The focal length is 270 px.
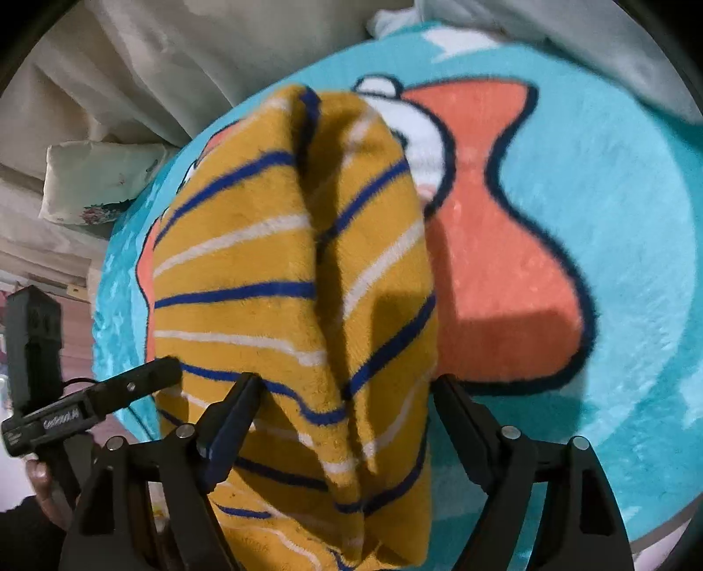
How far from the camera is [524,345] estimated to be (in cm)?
11.1

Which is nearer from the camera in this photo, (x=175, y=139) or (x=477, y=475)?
(x=477, y=475)

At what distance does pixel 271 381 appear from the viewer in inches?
3.99

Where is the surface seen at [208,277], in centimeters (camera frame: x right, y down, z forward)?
(-6.6, -1.2, 11.6)

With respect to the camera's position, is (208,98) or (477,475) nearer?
(477,475)

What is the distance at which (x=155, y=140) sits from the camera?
37.2 centimetres

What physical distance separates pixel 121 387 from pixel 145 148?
19.58 inches

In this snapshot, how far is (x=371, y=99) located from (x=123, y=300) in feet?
1.601

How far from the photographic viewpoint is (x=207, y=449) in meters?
0.061

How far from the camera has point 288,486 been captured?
9.8 cm

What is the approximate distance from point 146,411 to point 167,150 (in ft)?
1.600

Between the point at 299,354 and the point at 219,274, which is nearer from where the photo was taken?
the point at 299,354

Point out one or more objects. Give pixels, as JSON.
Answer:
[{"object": "floral pillow", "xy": [97, 185]}, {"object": "teal rug", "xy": [615, 229]}]

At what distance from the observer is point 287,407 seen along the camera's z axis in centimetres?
9.8

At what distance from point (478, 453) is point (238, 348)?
102 millimetres

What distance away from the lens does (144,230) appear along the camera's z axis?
363mm

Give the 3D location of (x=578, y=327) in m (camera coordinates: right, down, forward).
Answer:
(0.116, 0.012, 0.098)

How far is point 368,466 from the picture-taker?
87 millimetres
